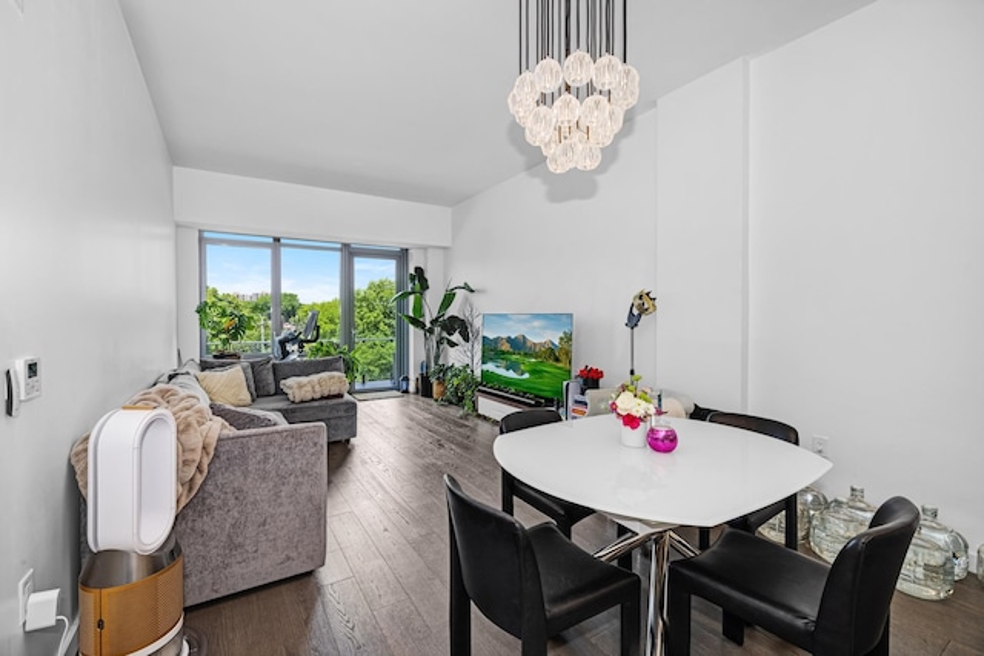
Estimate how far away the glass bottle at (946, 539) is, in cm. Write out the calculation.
Endpoints: (921, 506), (968, 571)
Actual size ≈ 38.7 cm
Size in pixels = √((968 − 921)² + (571 − 506)²) = 80 px
Focal length ≈ 440 px
Distance = focal length × actual size / size in pixels = 440 × 38.7 / 80 = 212.8 cm
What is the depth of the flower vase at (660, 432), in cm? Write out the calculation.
Endpoints: (662, 414), (662, 453)
Actual size ≈ 14.9 cm
Size in pixels = 453 − 414 = 39 px
Distance = focal length × actual size / size in pixels = 440 × 14.9 / 39 = 168.1 cm
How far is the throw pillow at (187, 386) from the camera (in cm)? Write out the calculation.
Endpoints: (156, 382), (210, 403)
Actual size ≈ 43.5 cm
Size in pixels = √((210 − 156)² + (403 − 382)²) = 58 px
Distance = focal length × actual size / size in pixels = 440 × 43.5 / 58 = 330.0 cm
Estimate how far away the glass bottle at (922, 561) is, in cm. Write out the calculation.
Endpoints: (935, 540), (916, 598)
Actual size ≈ 28.5 cm
Size in pixels = √((935 − 916)² + (598 − 540)²) = 61 px
Distance = focal length × actual size / size in pixels = 440 × 28.5 / 61 = 205.6 cm
